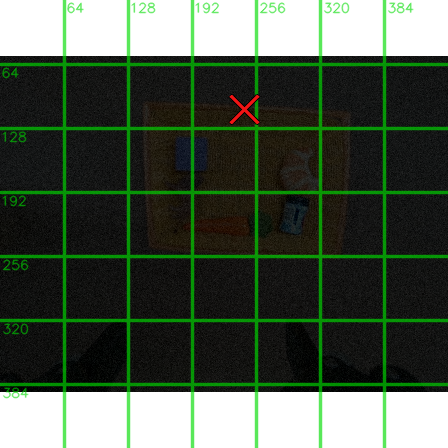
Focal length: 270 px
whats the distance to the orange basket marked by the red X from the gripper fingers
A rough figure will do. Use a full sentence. The gap between the jaw tips and the orange basket marked by the red X is about 17 inches.
